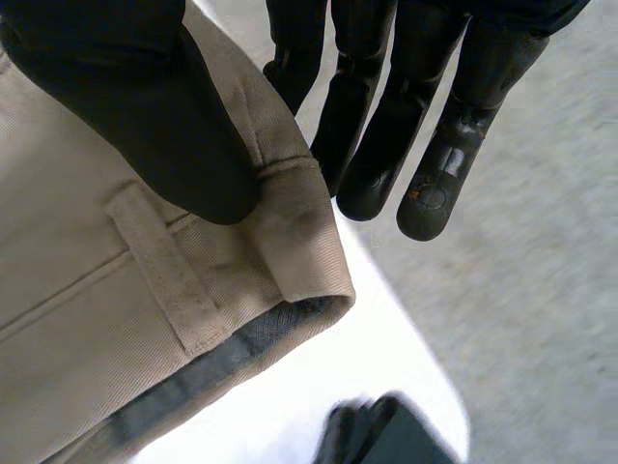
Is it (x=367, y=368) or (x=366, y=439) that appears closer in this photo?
(x=366, y=439)

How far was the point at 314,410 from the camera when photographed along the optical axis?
356 mm

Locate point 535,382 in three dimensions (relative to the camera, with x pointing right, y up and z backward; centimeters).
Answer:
(35.6, -23.8, -58.4)

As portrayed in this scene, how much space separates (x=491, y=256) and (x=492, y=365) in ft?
0.597

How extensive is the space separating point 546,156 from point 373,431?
434 millimetres

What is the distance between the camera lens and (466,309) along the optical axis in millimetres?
608

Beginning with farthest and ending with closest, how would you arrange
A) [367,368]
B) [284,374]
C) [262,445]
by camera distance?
1. [367,368]
2. [284,374]
3. [262,445]

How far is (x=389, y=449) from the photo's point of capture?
0.997 ft

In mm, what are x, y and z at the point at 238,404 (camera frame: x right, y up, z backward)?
(-53, -137, -296)

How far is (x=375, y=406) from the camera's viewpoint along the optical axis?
13.58 inches

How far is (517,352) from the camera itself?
58.7 centimetres

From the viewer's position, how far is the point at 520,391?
0.596 m

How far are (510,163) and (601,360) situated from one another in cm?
30.9

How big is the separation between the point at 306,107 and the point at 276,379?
0.468 metres

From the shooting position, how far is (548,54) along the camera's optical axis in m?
0.494

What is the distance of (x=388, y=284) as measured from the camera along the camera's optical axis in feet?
2.152

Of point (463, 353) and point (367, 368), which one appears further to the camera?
point (463, 353)
